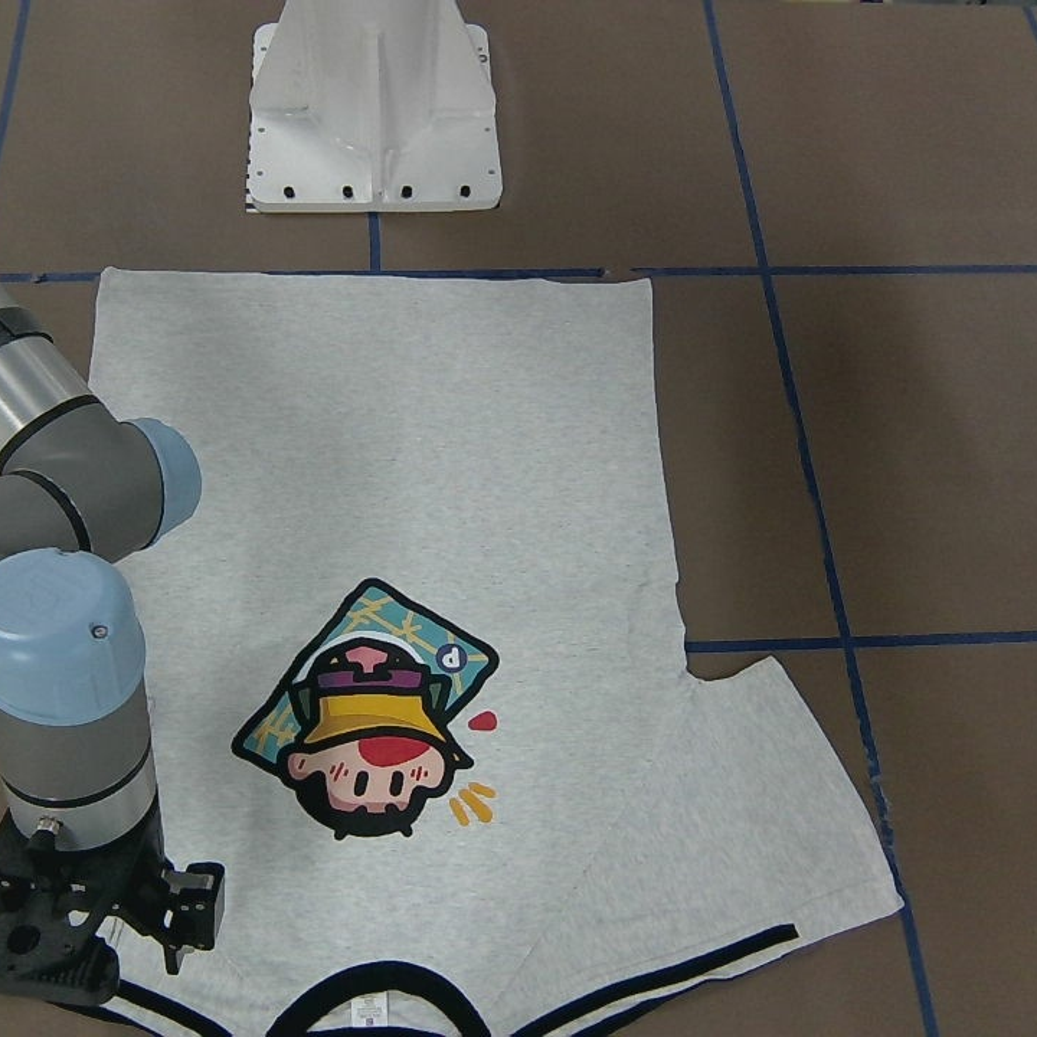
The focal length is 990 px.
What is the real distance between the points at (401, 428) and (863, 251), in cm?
53.4
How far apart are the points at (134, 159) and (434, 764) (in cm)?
71.1
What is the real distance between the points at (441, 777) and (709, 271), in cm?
58.0
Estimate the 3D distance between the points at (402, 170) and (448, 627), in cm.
49.9
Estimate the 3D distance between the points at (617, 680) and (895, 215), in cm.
61.8
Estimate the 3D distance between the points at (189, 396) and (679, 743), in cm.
53.7
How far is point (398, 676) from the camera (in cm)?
82.2
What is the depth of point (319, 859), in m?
0.762
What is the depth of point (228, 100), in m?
1.084
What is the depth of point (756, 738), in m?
0.815
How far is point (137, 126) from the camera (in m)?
1.069
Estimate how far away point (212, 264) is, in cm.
100.3
